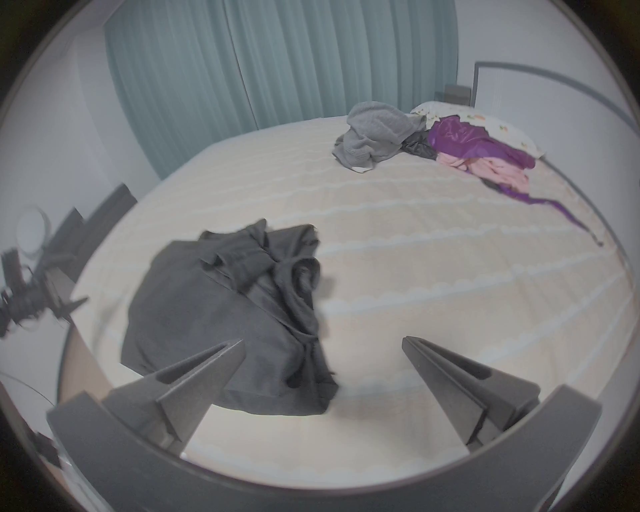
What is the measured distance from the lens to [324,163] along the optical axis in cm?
38.7

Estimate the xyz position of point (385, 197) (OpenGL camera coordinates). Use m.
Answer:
(0.108, 0.096, -0.265)

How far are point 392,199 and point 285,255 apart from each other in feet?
0.63

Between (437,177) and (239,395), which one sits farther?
(437,177)

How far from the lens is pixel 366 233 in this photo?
0.22m

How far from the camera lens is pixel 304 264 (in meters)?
0.17

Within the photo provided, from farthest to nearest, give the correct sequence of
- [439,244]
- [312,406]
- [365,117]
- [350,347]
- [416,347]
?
1. [365,117]
2. [439,244]
3. [350,347]
4. [312,406]
5. [416,347]

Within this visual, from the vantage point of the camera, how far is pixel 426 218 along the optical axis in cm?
22.1

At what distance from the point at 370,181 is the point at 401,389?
0.32 metres

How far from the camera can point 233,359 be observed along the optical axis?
0.07m

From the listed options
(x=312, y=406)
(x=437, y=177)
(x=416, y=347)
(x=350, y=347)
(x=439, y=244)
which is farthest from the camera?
(x=437, y=177)

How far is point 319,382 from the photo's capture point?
0.12 metres

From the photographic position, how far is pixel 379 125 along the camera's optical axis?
0.32m

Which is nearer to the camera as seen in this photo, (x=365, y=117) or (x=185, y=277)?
(x=185, y=277)

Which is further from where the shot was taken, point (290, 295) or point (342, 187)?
point (342, 187)

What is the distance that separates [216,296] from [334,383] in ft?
0.50

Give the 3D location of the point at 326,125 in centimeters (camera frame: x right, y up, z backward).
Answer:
(3.5, 65.4, -73.8)

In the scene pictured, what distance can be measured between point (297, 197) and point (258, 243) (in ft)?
0.43

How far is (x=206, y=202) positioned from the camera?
372 millimetres

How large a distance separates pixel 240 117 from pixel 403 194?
1.66 m

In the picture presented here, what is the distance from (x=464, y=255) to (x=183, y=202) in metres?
0.65

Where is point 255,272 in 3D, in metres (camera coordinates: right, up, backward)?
(-0.068, -0.017, -0.178)

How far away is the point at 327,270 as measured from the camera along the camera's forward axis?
0.20m
